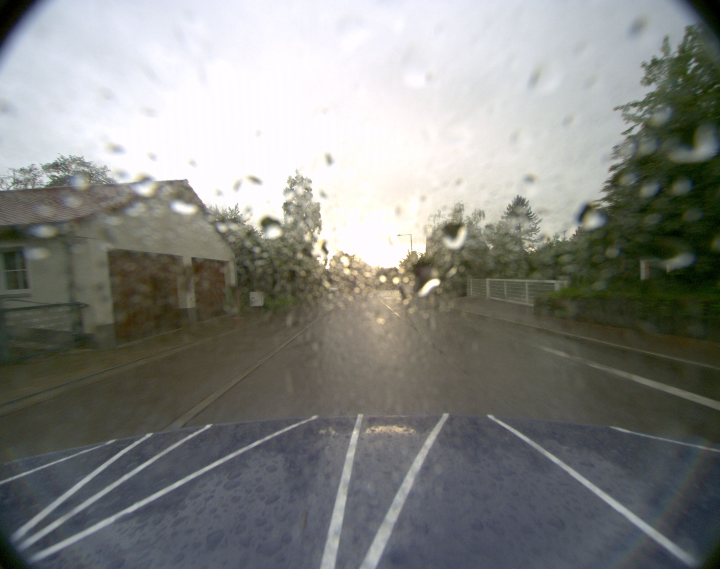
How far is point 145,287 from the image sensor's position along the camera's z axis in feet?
27.4

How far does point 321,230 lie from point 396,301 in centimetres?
1696

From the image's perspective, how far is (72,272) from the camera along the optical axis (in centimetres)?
607

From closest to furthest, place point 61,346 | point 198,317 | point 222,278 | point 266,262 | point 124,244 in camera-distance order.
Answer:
point 61,346 < point 124,244 < point 198,317 < point 222,278 < point 266,262

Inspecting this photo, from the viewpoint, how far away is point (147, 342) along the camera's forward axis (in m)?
8.19

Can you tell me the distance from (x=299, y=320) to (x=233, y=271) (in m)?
4.72

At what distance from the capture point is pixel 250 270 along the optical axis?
1475 centimetres

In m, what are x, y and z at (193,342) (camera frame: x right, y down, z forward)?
(-5.30, 1.73, 8.00)

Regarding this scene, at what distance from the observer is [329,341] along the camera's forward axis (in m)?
7.64

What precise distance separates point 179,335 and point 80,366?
363cm

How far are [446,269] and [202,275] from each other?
93.7 feet

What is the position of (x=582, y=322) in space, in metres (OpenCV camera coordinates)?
(7.05, 1.12, 8.06)

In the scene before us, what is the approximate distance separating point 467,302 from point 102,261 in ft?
59.4

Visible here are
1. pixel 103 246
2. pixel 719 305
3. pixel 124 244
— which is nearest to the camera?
pixel 719 305

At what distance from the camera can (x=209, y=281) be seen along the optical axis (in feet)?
39.0

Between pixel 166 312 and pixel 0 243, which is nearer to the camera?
pixel 0 243

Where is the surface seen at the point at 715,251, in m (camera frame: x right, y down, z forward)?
(7.59, -0.76, 5.42)

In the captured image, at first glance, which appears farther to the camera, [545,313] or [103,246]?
[545,313]

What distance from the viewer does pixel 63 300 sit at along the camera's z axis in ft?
20.0

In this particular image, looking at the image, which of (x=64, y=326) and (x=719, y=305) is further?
(x=64, y=326)

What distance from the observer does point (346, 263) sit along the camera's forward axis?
63685mm

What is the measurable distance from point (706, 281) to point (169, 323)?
15909 millimetres

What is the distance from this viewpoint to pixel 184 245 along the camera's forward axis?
988cm
